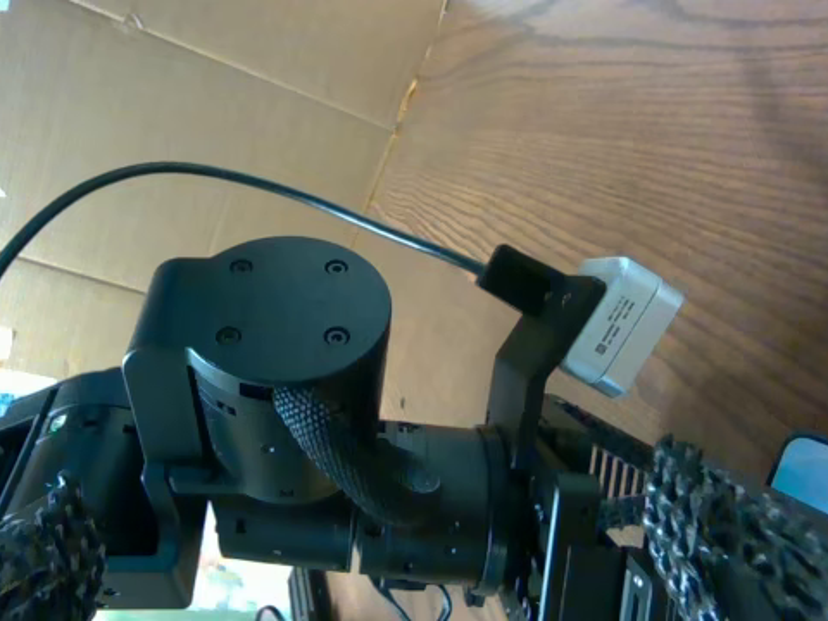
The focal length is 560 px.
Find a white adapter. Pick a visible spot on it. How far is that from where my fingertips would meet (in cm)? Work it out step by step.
Where the fingertips would meet: pixel (350, 513), depth ≈ 9.5 cm
White adapter: pixel (639, 307), depth ≈ 17.5 cm
Ahead = object depth - fingertip depth = 17.5 - 9.5 = 8.0 cm
Right of the fingertips ≈ 9.0 cm
Down from the fingertips ≈ -3.5 cm
Straight-line distance = sqrt(ahead^2 + right^2 + down^2) = sqrt(8.0^2 + 9.0^2 + (-3.5)^2) = 12.5 cm
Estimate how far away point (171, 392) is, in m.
0.15
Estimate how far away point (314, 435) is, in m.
0.14
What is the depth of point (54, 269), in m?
0.88
